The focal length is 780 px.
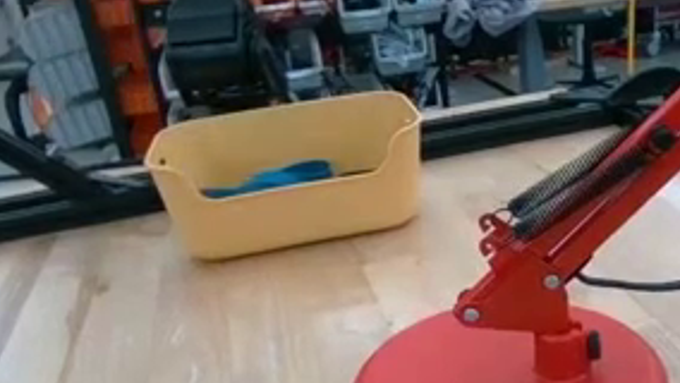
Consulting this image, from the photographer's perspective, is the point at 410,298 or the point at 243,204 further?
the point at 243,204

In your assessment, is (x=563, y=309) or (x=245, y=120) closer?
(x=563, y=309)

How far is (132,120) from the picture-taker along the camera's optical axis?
262.5cm

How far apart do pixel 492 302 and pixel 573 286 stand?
17.0cm

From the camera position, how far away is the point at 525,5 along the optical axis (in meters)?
2.20

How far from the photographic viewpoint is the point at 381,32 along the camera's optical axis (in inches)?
86.71

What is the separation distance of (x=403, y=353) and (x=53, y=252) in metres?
0.40

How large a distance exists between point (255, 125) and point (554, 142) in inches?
11.11

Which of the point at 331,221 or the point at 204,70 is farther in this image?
the point at 204,70

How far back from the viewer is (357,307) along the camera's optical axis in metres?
0.49

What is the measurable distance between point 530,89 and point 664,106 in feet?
8.28

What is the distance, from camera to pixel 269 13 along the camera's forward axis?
2.23 meters

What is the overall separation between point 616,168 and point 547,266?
5.0cm

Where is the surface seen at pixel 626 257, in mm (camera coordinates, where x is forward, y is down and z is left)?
(490, 42, -188)

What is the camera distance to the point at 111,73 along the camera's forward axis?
2.54 m

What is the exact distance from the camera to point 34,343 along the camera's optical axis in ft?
1.71

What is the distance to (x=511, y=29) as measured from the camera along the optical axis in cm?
235.7

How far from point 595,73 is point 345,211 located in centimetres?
319.0

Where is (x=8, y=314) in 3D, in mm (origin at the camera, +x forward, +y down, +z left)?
(574, 88, 228)

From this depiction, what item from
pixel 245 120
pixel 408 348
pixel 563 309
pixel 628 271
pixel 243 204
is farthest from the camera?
pixel 245 120

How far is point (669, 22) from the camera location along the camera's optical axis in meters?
3.79

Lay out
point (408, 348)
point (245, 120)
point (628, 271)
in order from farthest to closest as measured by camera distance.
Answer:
1. point (245, 120)
2. point (628, 271)
3. point (408, 348)

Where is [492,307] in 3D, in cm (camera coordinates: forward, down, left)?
(31.7, 4.8, -6.4)
